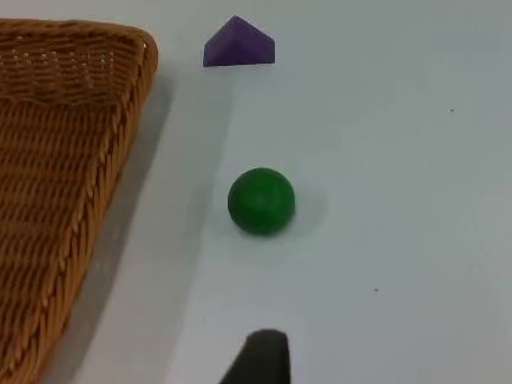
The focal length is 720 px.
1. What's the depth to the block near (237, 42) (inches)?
Roughly 22.6in.
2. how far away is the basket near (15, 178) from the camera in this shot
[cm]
Close to 50.7cm.
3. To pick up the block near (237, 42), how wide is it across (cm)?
Something like 3.8cm.
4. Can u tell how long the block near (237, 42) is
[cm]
It's 5.6cm long.
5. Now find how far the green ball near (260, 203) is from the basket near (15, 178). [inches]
Just about 7.3in.
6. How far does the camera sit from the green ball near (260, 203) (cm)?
The green ball near (260, 203) sits about 44.7cm away.
